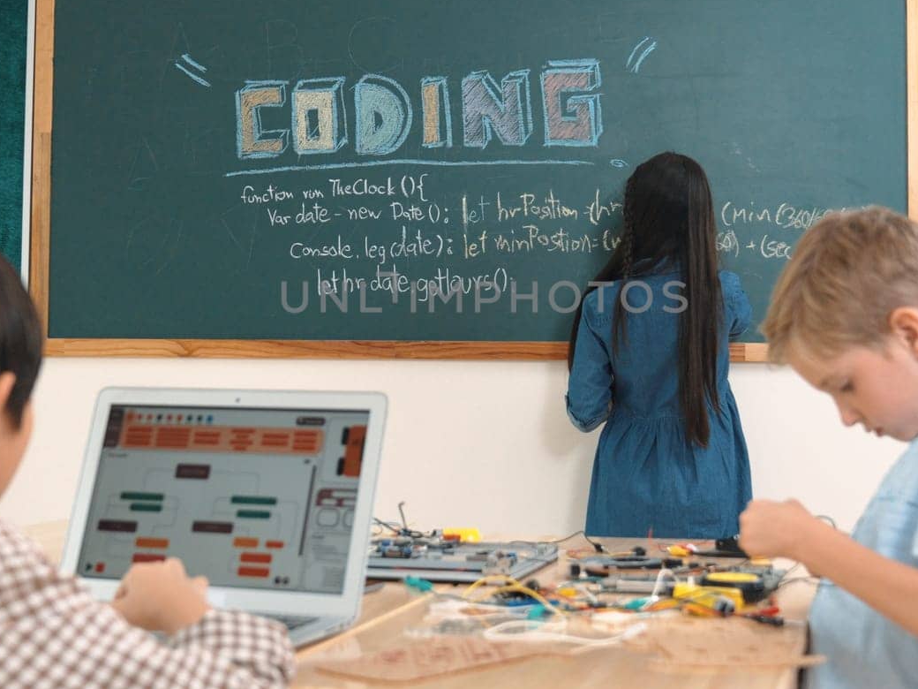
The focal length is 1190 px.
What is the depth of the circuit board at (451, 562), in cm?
179.3
